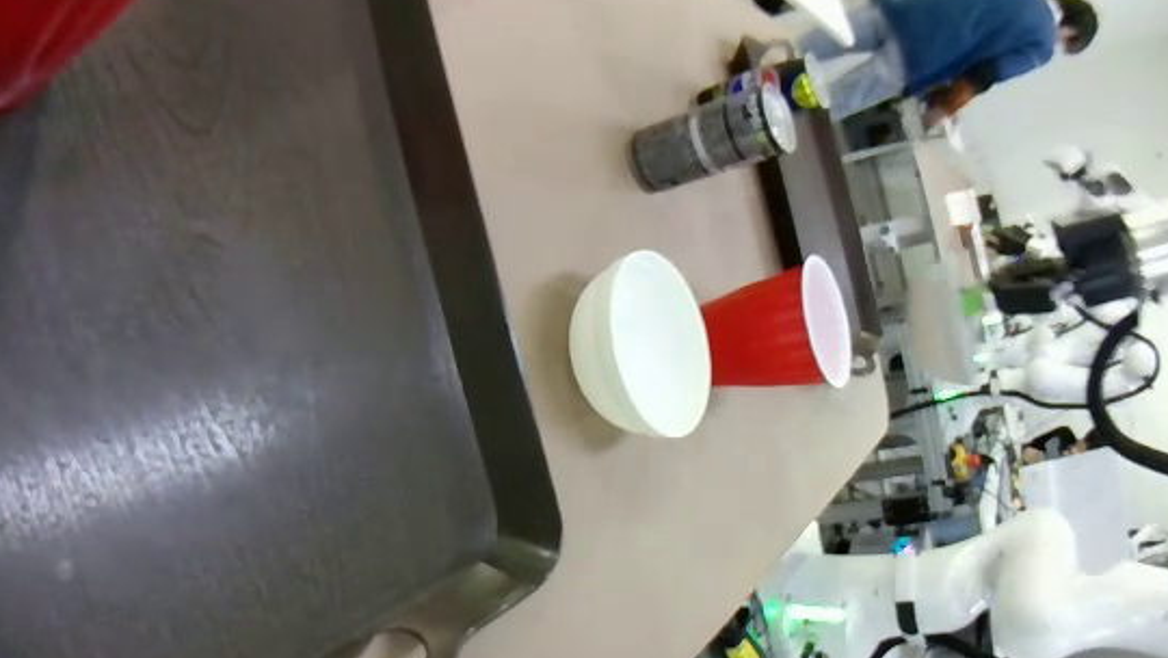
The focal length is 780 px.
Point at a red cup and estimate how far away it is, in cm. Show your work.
Pixel: (781, 332)
Edge pixels: (770, 278), (787, 383)
Span in pixels = sqrt((787 - 770)^2 + (383 - 278)^2) = 106 px
True span: about 7.2 cm
Depth = focal length * true span / span in pixels = 780 * 7.2 / 106 = 53.0 cm
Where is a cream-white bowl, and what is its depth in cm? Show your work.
Pixel: (636, 334)
Edge pixels: (640, 252), (640, 433)
Span in pixels = 433 - 252 = 181 px
True span: about 10.4 cm
Depth = focal length * true span / span in pixels = 780 * 10.4 / 181 = 44.8 cm
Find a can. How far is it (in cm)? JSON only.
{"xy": [727, 133], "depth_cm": 50.6}
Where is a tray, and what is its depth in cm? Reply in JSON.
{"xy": [223, 431], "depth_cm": 27.9}
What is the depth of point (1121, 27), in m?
2.961
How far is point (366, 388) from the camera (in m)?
0.341
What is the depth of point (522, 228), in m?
0.438
